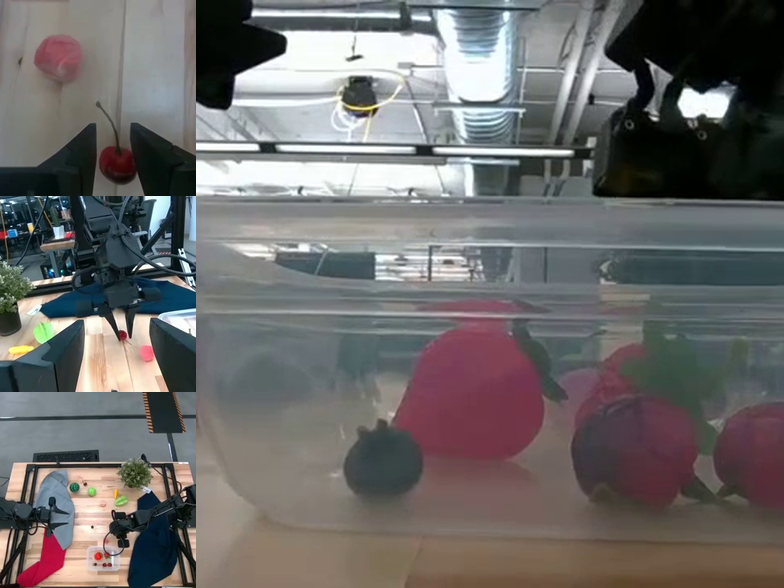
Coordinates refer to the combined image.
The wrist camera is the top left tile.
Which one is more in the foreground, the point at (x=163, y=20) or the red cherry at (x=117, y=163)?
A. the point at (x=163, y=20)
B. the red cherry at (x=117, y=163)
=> B
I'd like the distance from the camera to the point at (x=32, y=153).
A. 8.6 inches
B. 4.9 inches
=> B
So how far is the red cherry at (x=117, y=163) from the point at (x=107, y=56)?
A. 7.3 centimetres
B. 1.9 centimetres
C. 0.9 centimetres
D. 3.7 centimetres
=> A
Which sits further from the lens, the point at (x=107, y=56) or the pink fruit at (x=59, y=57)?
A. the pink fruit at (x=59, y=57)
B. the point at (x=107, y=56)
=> B
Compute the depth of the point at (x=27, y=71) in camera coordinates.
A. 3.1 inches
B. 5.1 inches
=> B
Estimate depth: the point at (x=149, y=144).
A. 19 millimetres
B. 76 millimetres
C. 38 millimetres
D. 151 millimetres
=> B
